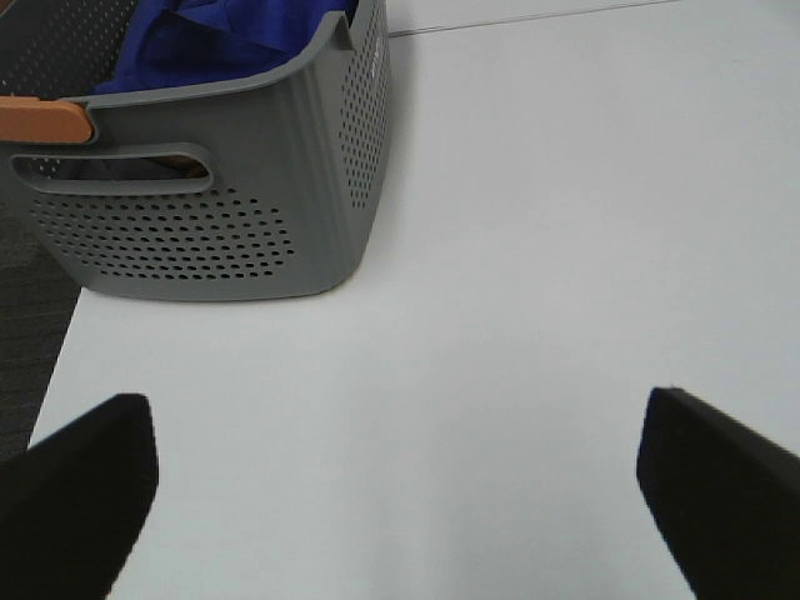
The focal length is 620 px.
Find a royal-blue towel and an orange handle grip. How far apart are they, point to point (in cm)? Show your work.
Royal-blue towel: pixel (231, 38), depth ≈ 50.9 cm
Orange handle grip: pixel (44, 121), depth ≈ 32.2 cm
Offset across the image ≈ 12.4 cm
Depth offset = 50.9 − 32.2 = 18.7 cm
Total distance = √(offset across the image² + depth offset²) = √(12.4² + 18.7²) = 22.4 cm
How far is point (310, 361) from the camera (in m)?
0.431
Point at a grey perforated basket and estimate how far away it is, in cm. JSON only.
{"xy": [226, 225], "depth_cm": 39.5}
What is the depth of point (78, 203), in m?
0.387
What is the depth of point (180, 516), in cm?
37.0
